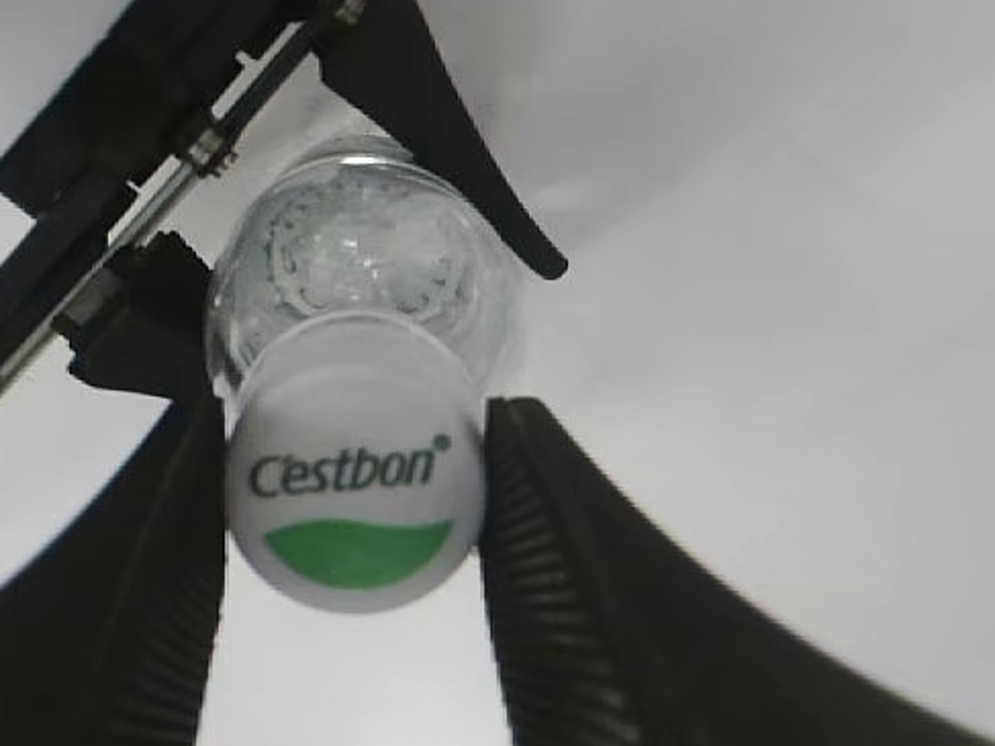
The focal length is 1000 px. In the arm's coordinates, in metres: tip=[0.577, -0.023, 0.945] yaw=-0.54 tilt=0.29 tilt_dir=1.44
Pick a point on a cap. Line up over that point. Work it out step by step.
Cap: pixel (354, 491)
Going straight down, the gripper lands at: (358, 473)
Error right in the image ≈ 0.001 m
Error up in the image ≈ 0.001 m
Image right, in the arm's axes = (cos(yaw), sin(yaw)) = (cos(-0.54), sin(-0.54)) = (0.858, -0.514)
Image up, in the arm's axes = (-sin(yaw), cos(yaw)) = (0.514, 0.858)
Move = error right × image right + error up × image up = 0.001 × (0.858, -0.514) + 0.001 × (0.514, 0.858) = (0.001, 0.000) m
Target = tip + move = (0.577, -0.023) + (0.001, 0.000) = (0.578, -0.023) m
Length of the move = √(0.001² + 0.000²) = 0.001 m
Lined up before the move (within 0.02 m)? 0.001 < 0.02, so yes
